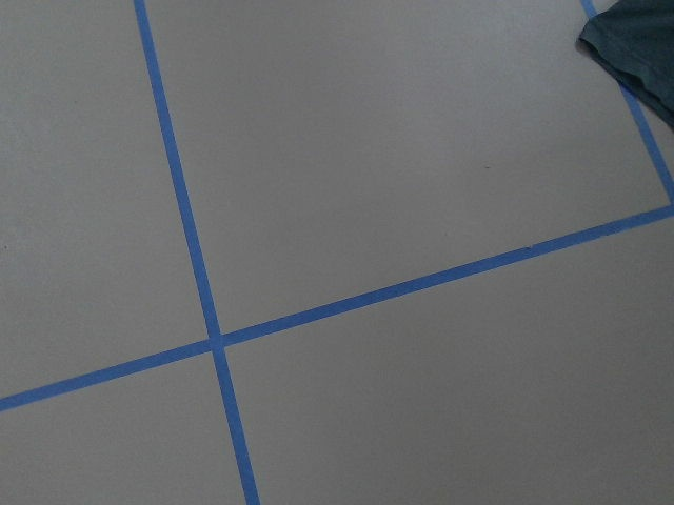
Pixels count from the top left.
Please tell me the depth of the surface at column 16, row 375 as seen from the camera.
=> Measured from the camera, the surface at column 16, row 375 is 39.7cm away.
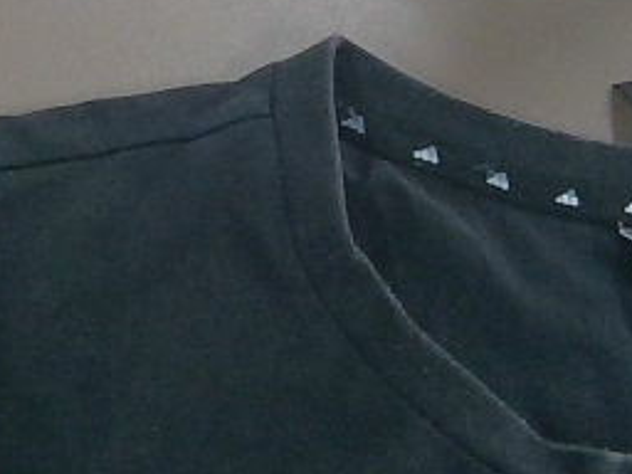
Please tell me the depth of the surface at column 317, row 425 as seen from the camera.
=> Measured from the camera, the surface at column 317, row 425 is 26.3cm away.
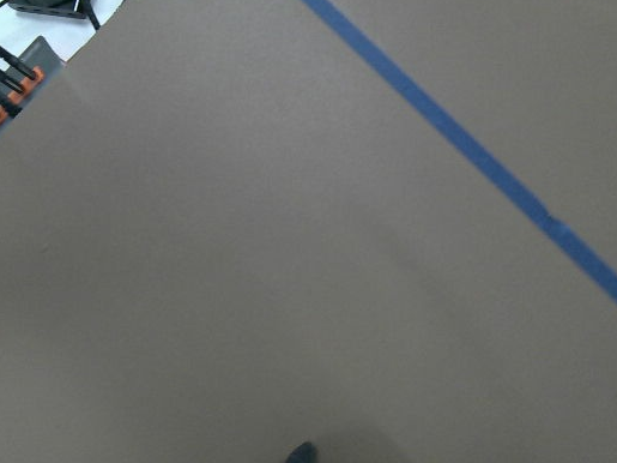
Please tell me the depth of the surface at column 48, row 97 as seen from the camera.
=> Measured from the camera, the surface at column 48, row 97 is 34.2cm away.
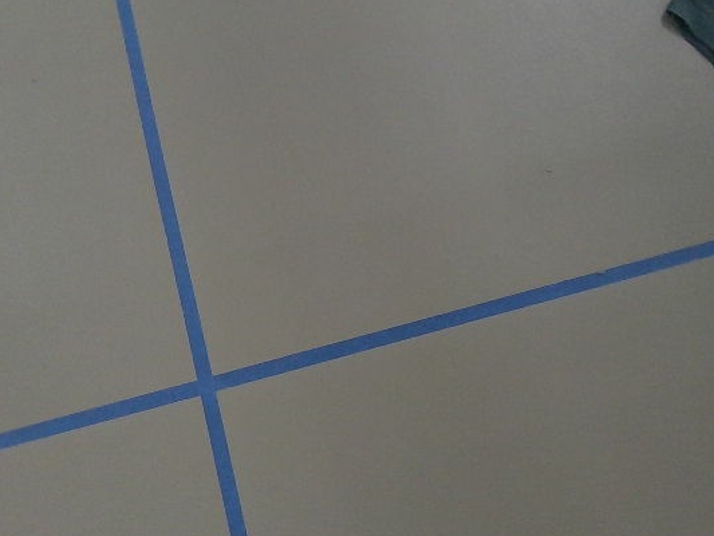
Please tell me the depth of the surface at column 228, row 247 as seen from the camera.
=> Measured from the camera, the surface at column 228, row 247 is 42.2cm away.
